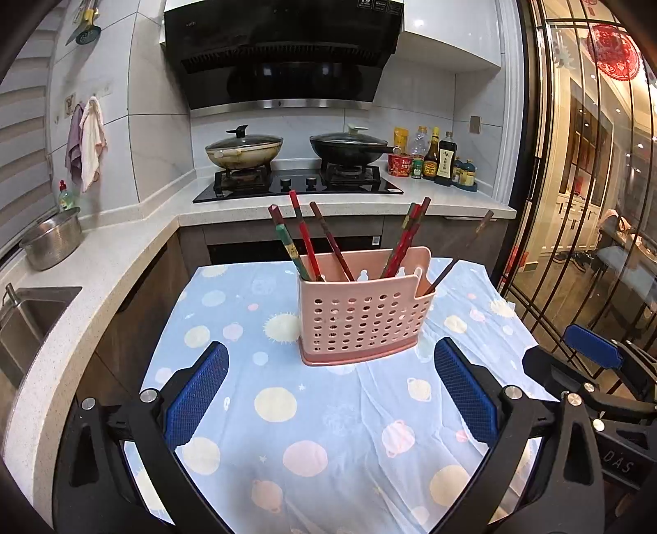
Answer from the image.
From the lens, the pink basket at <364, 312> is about 29.5 cm away.
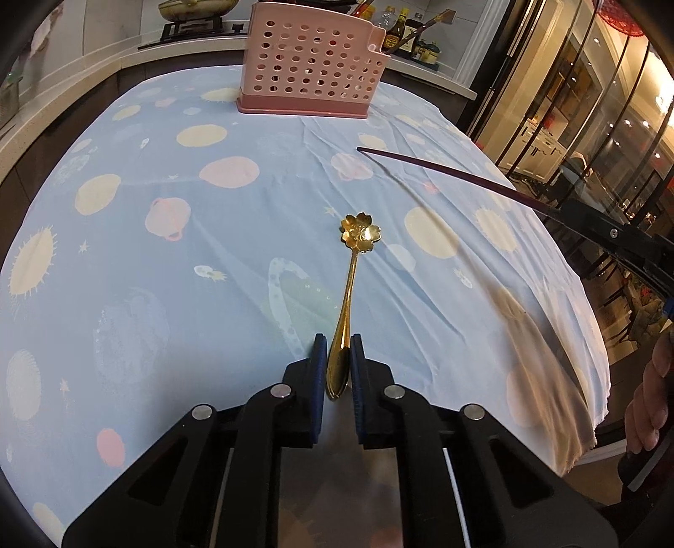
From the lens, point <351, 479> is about 9.0 cm away.
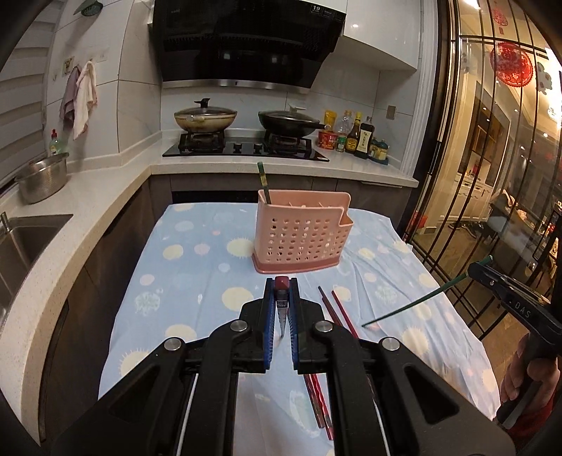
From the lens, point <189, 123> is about 82.5 cm away.
